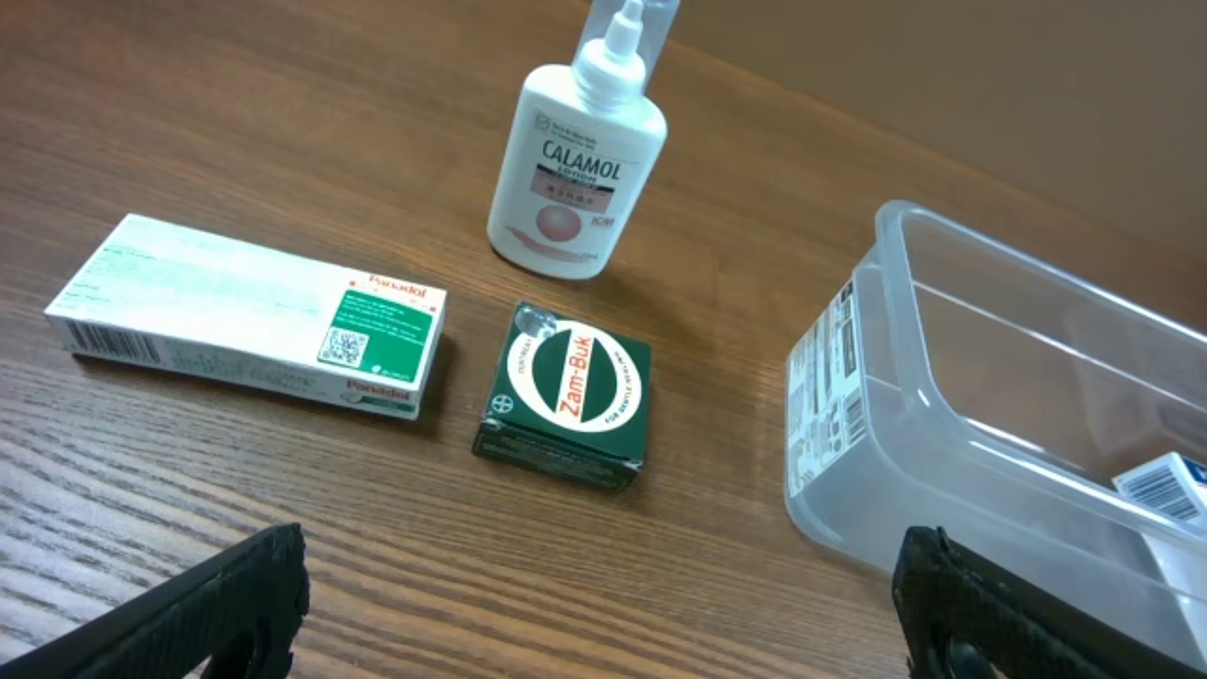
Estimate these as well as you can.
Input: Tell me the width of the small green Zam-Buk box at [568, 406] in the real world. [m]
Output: 0.060 m
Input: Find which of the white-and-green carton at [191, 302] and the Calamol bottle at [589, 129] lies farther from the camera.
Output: I'd go with the Calamol bottle.
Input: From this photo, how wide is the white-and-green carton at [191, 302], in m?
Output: It's about 0.051 m across.
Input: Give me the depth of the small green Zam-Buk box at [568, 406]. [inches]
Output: Around 9.1 in.
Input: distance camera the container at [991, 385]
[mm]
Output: 325 mm or so.
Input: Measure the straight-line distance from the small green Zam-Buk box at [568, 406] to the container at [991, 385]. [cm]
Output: Approximately 23.9 cm.
